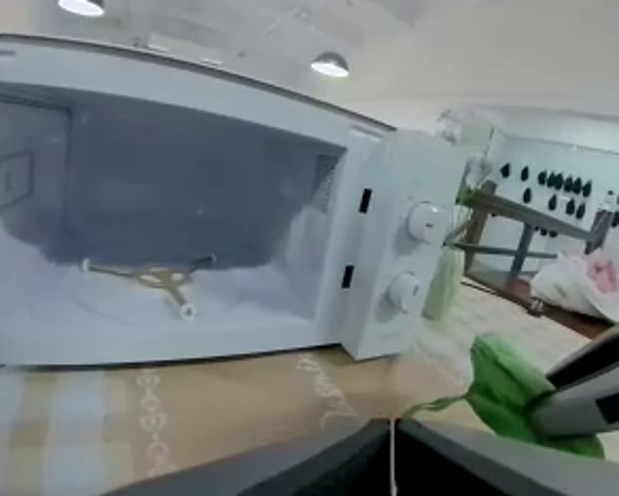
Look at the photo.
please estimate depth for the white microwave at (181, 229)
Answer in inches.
17.6
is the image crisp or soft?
soft, a bit blurry
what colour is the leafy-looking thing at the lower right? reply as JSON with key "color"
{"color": "green"}
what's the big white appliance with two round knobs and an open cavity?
a microwave
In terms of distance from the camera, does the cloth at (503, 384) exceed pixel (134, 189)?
no
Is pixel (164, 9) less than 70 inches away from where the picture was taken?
no
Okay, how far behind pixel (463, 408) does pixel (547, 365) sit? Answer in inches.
4.0
